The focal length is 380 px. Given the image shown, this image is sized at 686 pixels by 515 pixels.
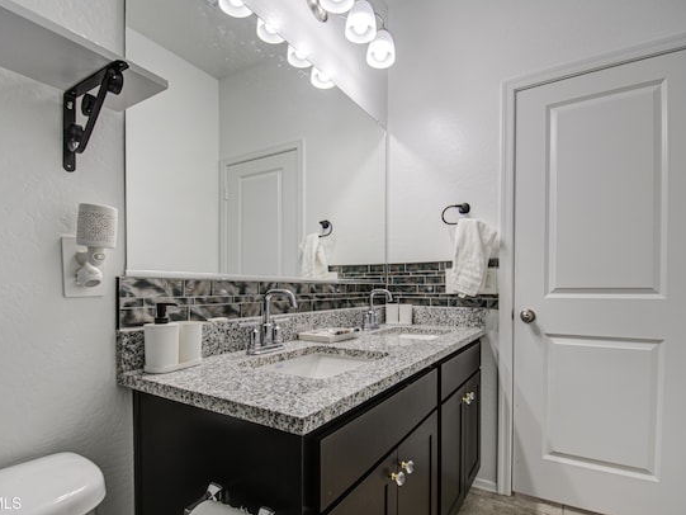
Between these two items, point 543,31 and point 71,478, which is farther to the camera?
point 543,31

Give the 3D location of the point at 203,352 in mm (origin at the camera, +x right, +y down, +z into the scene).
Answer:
(-415, 281, 1118)

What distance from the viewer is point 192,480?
33.3 inches

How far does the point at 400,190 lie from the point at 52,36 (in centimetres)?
177

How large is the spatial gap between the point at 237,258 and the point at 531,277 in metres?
1.38

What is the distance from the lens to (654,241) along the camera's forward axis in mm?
1617

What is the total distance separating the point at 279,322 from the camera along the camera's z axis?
1.40 meters

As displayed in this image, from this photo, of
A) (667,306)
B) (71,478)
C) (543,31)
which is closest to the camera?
(71,478)

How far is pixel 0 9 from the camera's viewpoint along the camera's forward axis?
2.06 ft

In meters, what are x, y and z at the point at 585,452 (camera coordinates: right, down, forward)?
(1.09, 0.88, 1.72)

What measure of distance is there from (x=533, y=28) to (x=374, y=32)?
80 centimetres

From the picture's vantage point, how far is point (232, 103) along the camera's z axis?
1.36 meters

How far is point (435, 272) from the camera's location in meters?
2.10

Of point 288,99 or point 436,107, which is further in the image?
point 436,107

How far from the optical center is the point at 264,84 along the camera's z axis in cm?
149

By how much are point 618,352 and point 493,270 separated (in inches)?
24.1

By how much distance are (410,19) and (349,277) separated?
154 centimetres

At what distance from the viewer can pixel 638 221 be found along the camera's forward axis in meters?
1.65

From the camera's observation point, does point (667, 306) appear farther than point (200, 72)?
Yes

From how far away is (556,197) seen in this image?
1.80 metres

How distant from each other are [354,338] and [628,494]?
4.45 ft

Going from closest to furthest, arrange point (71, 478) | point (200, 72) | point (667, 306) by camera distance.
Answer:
point (71, 478) < point (200, 72) < point (667, 306)

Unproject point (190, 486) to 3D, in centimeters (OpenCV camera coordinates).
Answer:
(-34, 52, 85)
